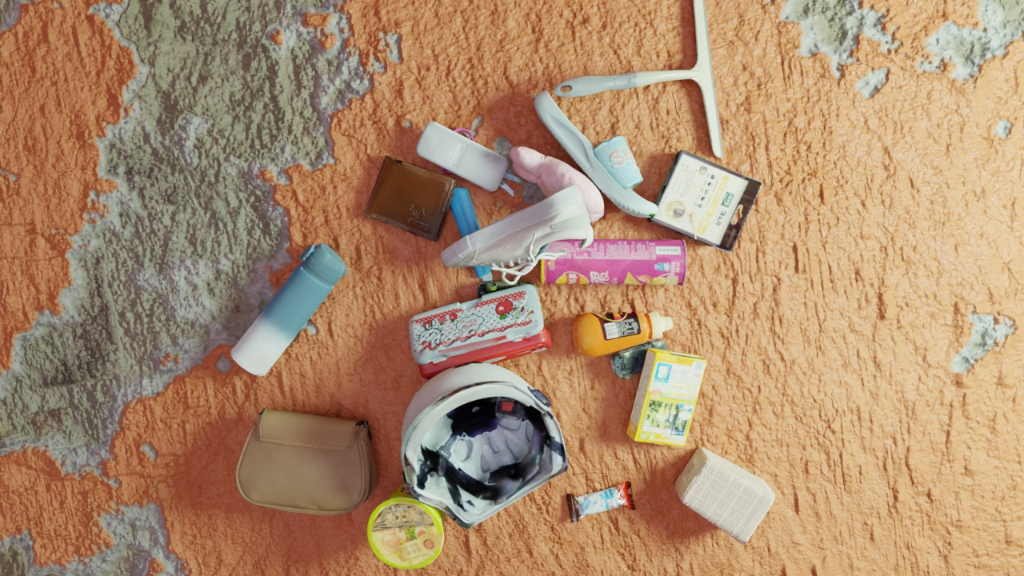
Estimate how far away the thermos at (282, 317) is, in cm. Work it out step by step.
Opposite edges: (333, 250), (242, 368)
Actual size across the view ≈ 22.6 cm
Apparent size = √((333 − 242)² + (368 − 250)²) = 149 px
Focal length ≈ 730 px
Distance = focal length × actual size ÷ apparent size = 730 × 22.6 ÷ 149 = 110.7 cm
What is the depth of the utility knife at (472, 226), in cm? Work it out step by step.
Opposite edges: (455, 187), (485, 280)
Actual size across the view ≈ 14.8 cm
Apparent size = √((485 − 455)² + (280 − 187)²) = 98 px
Distance = focal length × actual size ÷ apparent size = 730 × 14.8 ÷ 98 = 110.2 cm
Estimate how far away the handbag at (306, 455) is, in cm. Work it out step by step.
Opposite edges: (235, 470), (376, 471)
Actual size across the view ≈ 21.5 cm
Apparent size = √((376 − 235)² + (471 − 470)²) = 141 px
Distance = focal length × actual size ÷ apparent size = 730 × 21.5 ÷ 141 = 111.3 cm
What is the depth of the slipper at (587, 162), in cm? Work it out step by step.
Opposite edges: (533, 98), (649, 218)
Actual size across the view ≈ 24.0 cm
Apparent size = √((649 − 533)² + (218 − 98)²) = 167 px
Distance = focal length × actual size ÷ apparent size = 730 × 24.0 ÷ 167 = 104.9 cm
